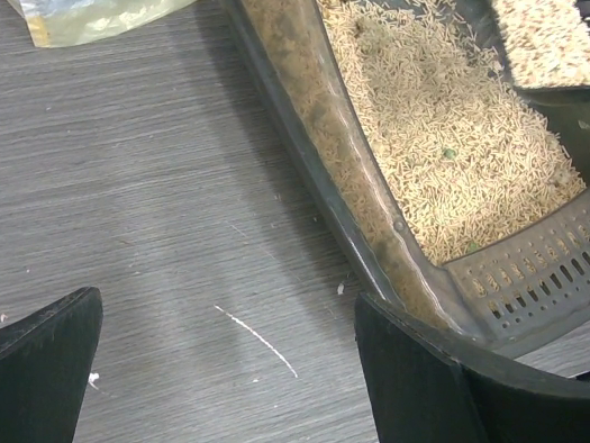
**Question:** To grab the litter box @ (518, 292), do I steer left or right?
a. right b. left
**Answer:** a. right

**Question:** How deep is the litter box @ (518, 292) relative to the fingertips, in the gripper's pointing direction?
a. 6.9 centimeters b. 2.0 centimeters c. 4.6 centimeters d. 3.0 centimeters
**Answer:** a. 6.9 centimeters

